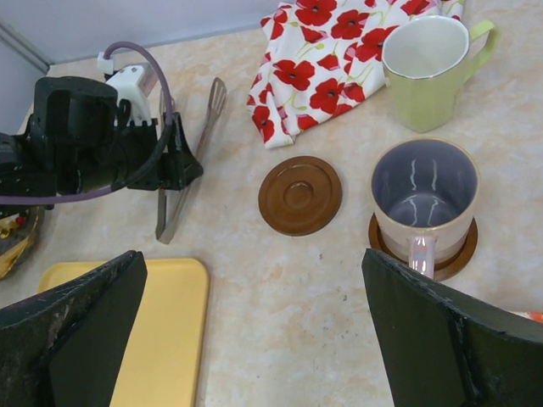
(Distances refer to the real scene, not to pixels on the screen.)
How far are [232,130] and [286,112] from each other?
10.1 centimetres

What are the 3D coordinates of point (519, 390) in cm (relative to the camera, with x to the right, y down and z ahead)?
(4.2, 3.1, 6.2)

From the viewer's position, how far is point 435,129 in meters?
0.45

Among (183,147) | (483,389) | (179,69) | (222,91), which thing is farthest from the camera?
(179,69)

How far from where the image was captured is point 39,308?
8.4 cm

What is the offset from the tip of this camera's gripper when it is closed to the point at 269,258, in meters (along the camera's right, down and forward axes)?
(0.004, 0.047, 0.314)

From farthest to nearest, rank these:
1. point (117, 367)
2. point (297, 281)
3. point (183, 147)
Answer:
1. point (183, 147)
2. point (297, 281)
3. point (117, 367)

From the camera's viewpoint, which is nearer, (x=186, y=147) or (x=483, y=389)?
(x=483, y=389)

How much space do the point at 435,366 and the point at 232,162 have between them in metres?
0.48

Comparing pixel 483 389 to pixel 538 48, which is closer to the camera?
pixel 483 389

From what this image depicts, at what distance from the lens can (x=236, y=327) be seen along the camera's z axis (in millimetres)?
440

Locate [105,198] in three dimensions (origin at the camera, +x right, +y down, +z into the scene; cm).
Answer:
(-28.1, -0.8, 61.2)

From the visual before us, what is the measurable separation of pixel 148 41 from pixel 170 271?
52.8 cm

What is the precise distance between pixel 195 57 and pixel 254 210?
35.6cm

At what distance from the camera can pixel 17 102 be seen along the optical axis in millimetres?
857

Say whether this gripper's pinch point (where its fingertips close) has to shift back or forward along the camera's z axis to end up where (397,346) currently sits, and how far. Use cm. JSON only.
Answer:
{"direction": "back", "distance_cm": 3.4}

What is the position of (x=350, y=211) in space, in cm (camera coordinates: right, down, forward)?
(9.6, 1.0, 44.9)

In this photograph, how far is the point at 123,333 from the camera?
122 millimetres

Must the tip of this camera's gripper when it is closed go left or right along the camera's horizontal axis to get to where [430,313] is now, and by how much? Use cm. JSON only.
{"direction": "right", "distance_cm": 4.7}

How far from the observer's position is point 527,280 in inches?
14.05

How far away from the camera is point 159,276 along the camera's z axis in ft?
1.66

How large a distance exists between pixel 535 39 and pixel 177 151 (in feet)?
1.53

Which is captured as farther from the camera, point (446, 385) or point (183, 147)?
point (183, 147)

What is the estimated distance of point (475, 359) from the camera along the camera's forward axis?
0.07 meters

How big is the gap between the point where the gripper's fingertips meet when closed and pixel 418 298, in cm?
6.8

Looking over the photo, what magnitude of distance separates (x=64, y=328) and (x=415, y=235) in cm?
26.7

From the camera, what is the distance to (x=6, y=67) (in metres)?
0.83
